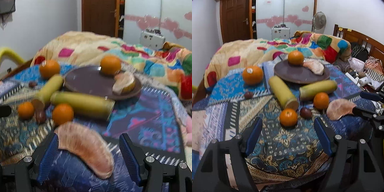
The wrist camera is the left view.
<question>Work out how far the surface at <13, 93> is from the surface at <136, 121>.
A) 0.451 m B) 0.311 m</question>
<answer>B) 0.311 m</answer>
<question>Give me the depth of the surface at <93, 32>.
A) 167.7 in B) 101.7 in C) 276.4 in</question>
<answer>B) 101.7 in</answer>
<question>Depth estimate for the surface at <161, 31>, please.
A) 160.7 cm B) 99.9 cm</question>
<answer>A) 160.7 cm</answer>
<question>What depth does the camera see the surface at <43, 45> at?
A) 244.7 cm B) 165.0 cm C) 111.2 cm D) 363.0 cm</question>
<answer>B) 165.0 cm</answer>
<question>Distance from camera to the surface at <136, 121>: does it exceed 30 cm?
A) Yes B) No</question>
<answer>B) No</answer>
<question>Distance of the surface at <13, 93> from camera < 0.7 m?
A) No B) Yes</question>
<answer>B) Yes</answer>
